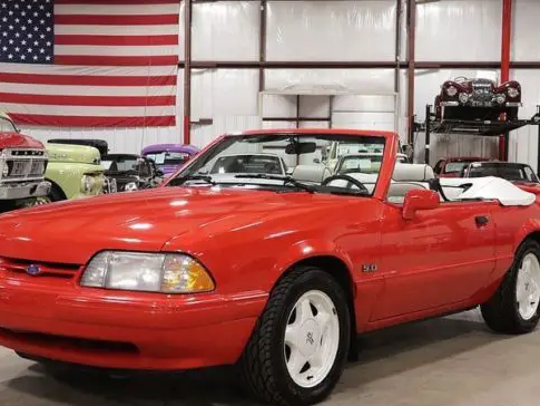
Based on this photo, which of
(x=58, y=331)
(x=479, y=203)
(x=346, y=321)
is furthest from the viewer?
(x=479, y=203)

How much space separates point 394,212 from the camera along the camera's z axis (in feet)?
12.7

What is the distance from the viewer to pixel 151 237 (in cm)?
302

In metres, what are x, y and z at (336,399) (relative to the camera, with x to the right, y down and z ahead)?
(0.31, 0.91, 3.55)

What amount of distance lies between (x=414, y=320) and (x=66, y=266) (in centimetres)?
198

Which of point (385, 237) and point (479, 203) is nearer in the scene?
point (385, 237)

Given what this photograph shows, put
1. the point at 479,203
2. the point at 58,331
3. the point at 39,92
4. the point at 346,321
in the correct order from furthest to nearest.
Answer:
1. the point at 39,92
2. the point at 479,203
3. the point at 346,321
4. the point at 58,331

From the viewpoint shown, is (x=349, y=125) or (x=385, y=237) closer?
(x=385, y=237)

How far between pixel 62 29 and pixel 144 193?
53.0 feet

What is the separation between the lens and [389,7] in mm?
19450

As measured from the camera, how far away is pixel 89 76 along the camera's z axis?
19021 millimetres

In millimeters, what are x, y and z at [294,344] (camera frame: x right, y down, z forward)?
(107, 616, 3353)

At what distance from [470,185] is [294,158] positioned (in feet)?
5.00

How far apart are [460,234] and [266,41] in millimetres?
15692

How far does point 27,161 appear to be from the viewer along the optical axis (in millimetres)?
9829

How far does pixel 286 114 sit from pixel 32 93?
20.9ft

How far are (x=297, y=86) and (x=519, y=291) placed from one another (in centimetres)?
1472

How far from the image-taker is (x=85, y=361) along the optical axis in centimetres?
304

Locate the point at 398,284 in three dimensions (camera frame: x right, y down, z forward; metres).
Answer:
(0.64, 0.41, 3.87)

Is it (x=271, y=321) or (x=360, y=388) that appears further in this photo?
(x=360, y=388)

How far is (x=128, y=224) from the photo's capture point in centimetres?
315

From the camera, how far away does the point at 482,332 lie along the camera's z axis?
516 centimetres

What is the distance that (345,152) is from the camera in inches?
177
